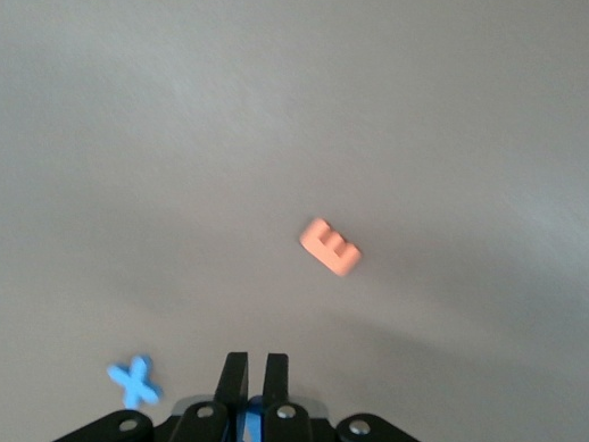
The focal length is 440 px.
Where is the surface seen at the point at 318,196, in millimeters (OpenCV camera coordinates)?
(15, -15, 274)

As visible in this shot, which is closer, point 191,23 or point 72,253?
point 191,23

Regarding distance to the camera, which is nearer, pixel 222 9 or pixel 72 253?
pixel 222 9

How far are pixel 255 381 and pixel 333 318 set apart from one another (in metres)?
0.069

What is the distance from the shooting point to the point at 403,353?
0.279 metres

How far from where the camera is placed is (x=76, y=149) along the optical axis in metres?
0.288

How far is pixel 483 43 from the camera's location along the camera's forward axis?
0.254 metres

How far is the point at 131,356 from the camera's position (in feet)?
0.984

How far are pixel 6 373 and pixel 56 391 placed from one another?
0.041 metres

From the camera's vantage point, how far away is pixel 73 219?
293mm

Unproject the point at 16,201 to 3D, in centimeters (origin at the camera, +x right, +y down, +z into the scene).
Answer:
(-19.1, -1.3, 29.7)

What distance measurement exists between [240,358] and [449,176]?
0.173 m

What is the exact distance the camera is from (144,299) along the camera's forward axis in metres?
0.294

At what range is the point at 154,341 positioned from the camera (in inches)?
11.68

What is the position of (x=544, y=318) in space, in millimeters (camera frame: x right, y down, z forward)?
(150, 59, 267)

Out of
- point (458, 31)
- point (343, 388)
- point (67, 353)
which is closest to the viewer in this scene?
point (458, 31)

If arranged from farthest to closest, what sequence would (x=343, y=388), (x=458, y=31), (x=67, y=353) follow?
(x=67, y=353) > (x=343, y=388) > (x=458, y=31)

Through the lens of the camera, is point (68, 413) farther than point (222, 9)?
Yes

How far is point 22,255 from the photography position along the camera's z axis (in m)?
0.301

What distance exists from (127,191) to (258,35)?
5.09 inches

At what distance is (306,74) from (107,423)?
217 millimetres

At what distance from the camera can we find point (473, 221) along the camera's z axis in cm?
26.5

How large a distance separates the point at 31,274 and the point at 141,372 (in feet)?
0.342
